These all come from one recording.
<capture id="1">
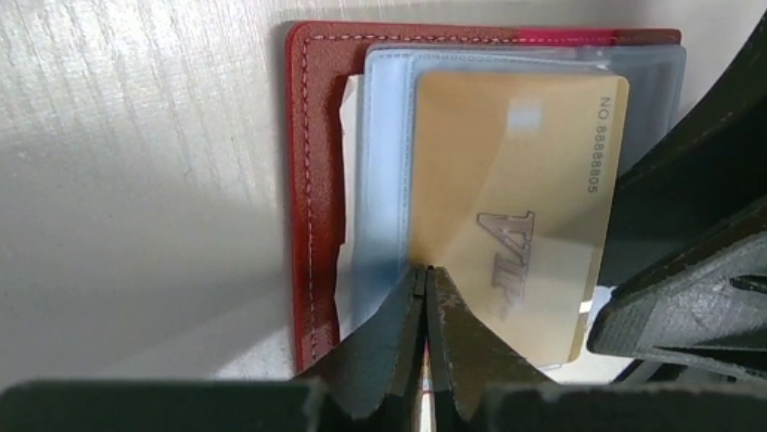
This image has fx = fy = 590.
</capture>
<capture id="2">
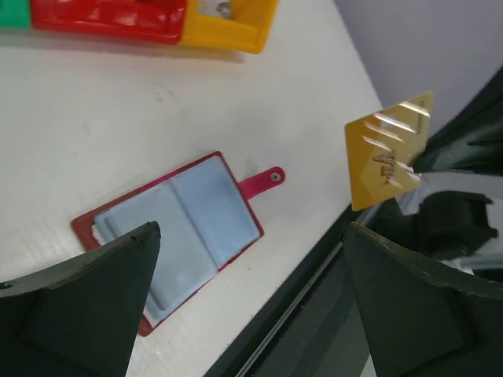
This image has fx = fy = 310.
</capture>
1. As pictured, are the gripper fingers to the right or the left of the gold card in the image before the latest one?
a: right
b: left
b
